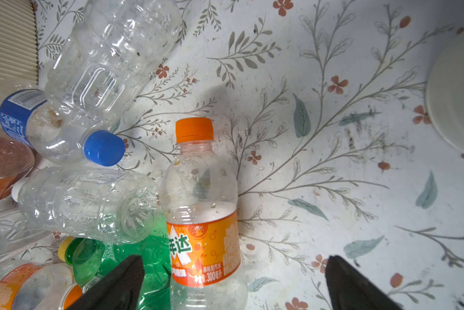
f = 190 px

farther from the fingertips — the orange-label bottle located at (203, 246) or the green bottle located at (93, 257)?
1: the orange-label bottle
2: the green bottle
2

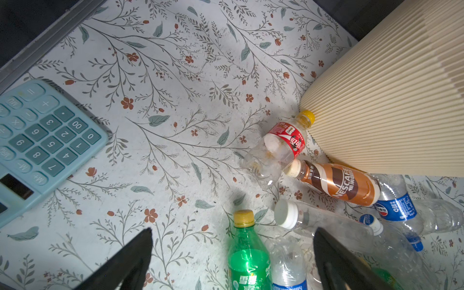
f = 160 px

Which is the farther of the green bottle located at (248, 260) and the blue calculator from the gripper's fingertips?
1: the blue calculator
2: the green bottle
1

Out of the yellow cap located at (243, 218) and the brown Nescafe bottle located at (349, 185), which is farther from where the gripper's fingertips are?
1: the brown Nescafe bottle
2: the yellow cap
1

